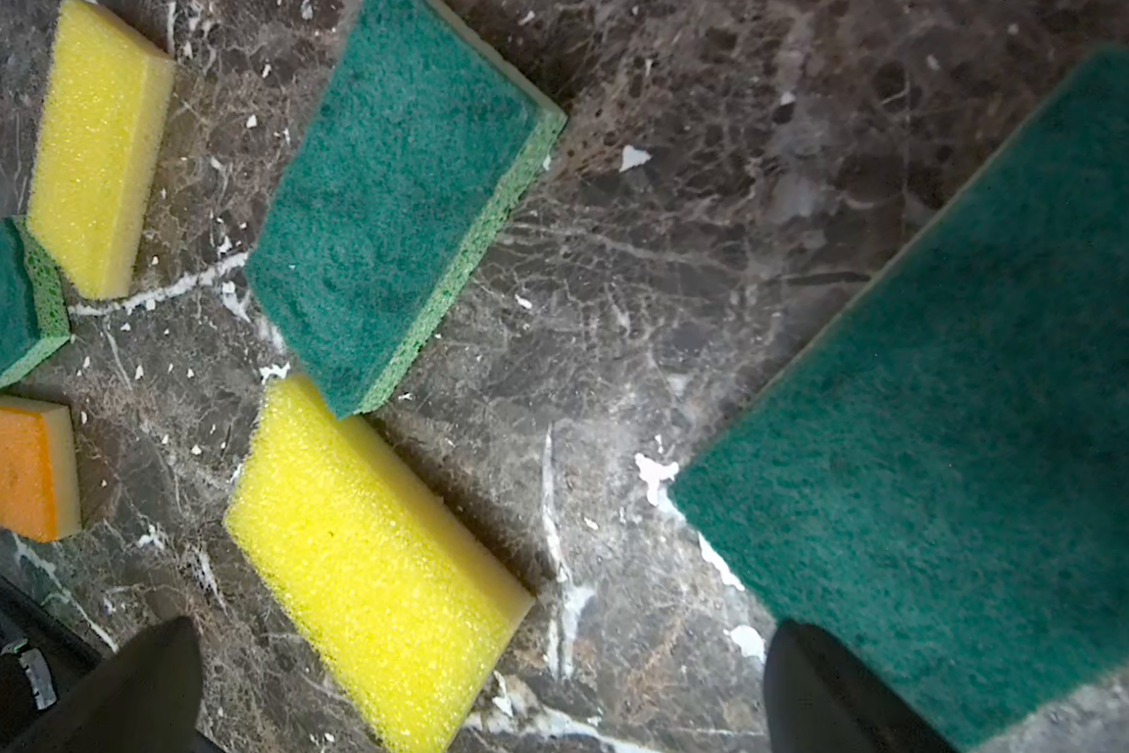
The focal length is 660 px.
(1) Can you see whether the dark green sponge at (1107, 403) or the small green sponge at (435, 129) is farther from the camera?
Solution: The small green sponge
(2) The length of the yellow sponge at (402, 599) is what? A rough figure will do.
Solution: 0.11 m
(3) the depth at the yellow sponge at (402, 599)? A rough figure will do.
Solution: 0.21 m
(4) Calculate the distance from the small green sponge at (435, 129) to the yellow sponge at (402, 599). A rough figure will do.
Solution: 0.14 m
